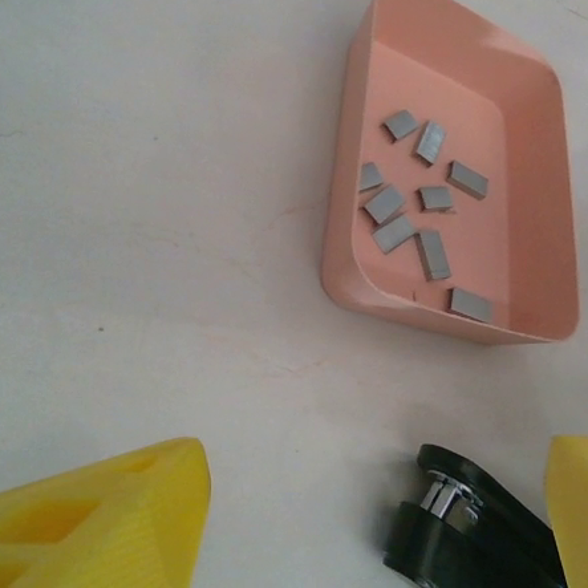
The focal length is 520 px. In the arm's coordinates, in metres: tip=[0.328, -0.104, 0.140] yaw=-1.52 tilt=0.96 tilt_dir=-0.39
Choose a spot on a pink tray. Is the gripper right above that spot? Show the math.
Pink tray: pixel (428, 57)
Where the gripper would land: (203, 473)
Gap right in the picture ≈ 0.104 m
Gap up in the picture ≈ 0.233 m
Picture right, in the arm's axes = (cos(yaw), sin(yaw)) = (cos(-1.52), sin(-1.52)) = (0.051, -0.999)
Picture up, in the arm's axes = (-sin(yaw), cos(yaw)) = (0.999, 0.051)
Move = gap right * picture right + gap up * picture up = 0.104 * (0.051, -0.999) + 0.233 * (0.999, 0.051) = (0.238, -0.092) m
New position = tip + move = (0.328, -0.104) + (0.238, -0.092) = (0.566, -0.196) m
Distance to move = sqrt(0.238^2 + (-0.092)^2) = 0.255 m
Lined up (within 0.02 m)? 0.255 >= 0.02, so no
